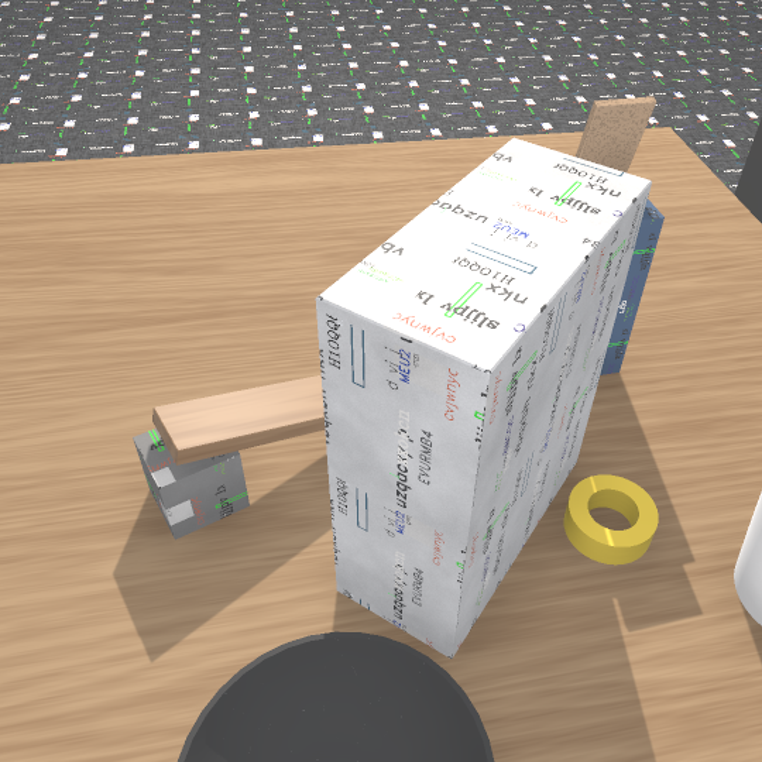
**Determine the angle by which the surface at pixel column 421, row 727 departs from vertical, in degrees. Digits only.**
48

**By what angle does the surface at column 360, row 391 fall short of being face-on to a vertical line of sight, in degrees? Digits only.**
90

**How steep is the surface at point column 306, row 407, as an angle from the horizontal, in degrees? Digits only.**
14

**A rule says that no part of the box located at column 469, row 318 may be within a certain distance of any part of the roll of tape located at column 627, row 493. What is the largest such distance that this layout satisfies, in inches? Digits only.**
0.4

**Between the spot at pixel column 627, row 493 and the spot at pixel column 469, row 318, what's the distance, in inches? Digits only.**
9.5

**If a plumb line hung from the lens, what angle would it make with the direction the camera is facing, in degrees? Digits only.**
46

